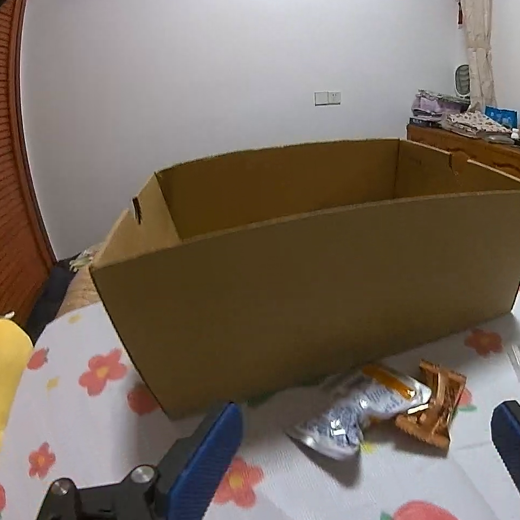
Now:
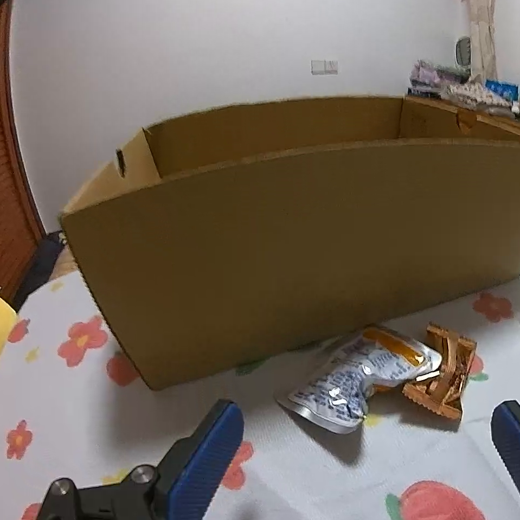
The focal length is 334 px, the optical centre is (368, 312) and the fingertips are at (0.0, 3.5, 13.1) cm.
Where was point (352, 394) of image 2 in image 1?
[351, 425]
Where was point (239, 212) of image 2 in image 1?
[251, 271]
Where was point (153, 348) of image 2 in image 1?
[171, 380]
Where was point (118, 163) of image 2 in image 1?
[135, 210]
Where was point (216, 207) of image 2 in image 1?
[230, 267]
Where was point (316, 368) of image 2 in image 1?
[320, 402]
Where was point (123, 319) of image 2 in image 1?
[146, 357]
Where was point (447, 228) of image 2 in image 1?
[437, 275]
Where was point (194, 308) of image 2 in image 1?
[211, 349]
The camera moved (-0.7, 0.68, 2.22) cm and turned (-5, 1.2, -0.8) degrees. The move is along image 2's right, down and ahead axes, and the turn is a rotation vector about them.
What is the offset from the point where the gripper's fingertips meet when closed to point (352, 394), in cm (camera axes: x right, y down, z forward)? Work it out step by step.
In image 1: (351, 425)
Lens distortion: small
Without the rotation = (351, 425) rotated by (5, -1.2, 0.8) degrees = (343, 393)
Parallax in x = 343 - 352 = -9 px, too small to triangulate
Estimated depth ≈ 16.6 cm
Right of the camera = (x - centre x) * depth / focal length = (352 - 368) * 16.6 / 334 = -0.8 cm
Down from the camera = (y - centre y) * depth / focal length = (394 - 312) * 16.6 / 334 = 4.1 cm
From the fingertips = (right, down, depth) - fingertips = (-0.8, 4.1, 16.6) - (0.0, 3.5, 13.1) = (-0.8, 0.6, 3.5) cm
Between the fingers? no
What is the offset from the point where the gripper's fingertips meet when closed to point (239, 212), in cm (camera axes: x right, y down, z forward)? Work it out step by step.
In image 1: (251, 271)
Lens distortion: too large to triangulate
Estimated depth ≈ 13.0 cm
Right of the camera ≈ -5.5 cm
Down from the camera ≈ -4.2 cm
From the fingertips = (right, down, depth) - fingertips = (-5.5, -4.2, 13.0) - (0.0, 3.5, 13.1) = (-5.5, -7.7, -0.1) cm
Between the fingers? no
